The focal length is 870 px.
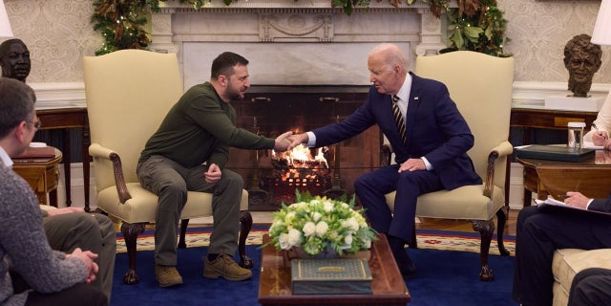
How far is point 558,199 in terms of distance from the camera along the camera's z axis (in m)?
4.01

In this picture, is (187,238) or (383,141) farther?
(383,141)

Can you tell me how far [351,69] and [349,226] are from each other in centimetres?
326

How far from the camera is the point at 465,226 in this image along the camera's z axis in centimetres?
569

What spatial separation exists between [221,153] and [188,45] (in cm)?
173

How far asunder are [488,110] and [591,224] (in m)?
1.39

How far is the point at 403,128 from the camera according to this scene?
15.1 feet

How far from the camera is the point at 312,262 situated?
3.08 meters

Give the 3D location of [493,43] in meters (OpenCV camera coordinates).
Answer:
(1.28, -0.75, 5.96)

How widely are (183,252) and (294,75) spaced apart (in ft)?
5.96

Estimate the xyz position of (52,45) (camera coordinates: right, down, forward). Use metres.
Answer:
(-1.75, -0.74, 6.02)

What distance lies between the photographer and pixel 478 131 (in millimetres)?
4836

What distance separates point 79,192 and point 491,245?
2.92 metres

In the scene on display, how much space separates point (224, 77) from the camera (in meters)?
4.56

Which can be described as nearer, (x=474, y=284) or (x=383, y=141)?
(x=474, y=284)

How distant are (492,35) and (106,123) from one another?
2.74 meters

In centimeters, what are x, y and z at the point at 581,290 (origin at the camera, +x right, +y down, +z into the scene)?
(94, 47, 297)

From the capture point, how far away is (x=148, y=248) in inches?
200

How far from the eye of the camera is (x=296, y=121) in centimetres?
628

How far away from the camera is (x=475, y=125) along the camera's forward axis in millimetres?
4840

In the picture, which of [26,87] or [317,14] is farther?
[317,14]

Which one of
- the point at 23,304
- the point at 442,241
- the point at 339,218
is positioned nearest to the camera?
the point at 23,304

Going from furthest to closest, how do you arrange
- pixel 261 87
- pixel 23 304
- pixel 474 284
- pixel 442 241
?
pixel 261 87, pixel 442 241, pixel 474 284, pixel 23 304
